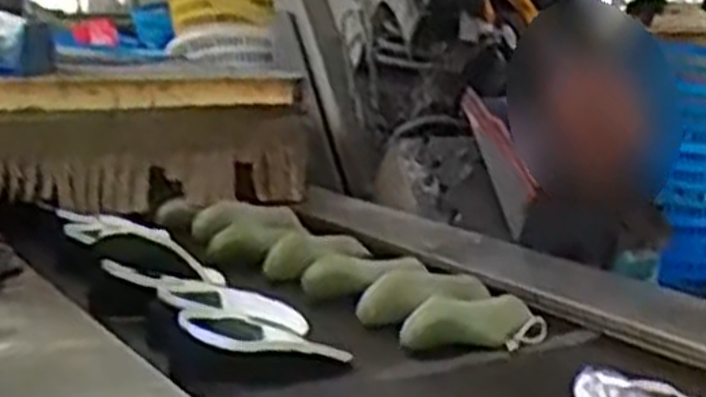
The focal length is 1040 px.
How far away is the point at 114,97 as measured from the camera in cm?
236.8

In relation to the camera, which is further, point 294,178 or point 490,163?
point 294,178

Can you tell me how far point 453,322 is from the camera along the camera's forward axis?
1503 mm

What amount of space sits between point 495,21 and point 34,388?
1.91 metres

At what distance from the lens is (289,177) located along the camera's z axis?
2683 mm

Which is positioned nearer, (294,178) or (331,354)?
(331,354)

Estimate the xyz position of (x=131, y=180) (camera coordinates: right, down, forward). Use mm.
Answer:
(-522, -43, 2463)

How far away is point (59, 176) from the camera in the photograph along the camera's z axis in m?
2.31

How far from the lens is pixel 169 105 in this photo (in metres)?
2.48

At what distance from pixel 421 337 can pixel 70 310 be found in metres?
0.51

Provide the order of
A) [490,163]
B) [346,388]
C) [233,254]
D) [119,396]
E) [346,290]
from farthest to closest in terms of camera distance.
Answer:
[490,163]
[233,254]
[346,290]
[346,388]
[119,396]

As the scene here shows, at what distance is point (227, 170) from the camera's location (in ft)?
8.35

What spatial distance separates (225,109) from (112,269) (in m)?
0.81

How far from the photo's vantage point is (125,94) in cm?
235.4

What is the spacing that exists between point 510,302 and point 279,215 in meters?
0.82

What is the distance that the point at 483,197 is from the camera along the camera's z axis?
250.0 cm

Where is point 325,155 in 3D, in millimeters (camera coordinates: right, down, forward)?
(-73, -116, 2822)

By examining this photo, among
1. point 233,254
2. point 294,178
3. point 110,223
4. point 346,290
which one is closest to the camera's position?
point 346,290

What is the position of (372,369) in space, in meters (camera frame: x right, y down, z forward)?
(0.026, 0.236, 1.434)

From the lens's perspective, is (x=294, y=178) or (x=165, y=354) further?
(x=294, y=178)

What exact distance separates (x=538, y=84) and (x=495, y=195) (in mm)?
581

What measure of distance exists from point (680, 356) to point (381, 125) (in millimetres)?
1551

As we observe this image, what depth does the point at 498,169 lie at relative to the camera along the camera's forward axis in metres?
2.43
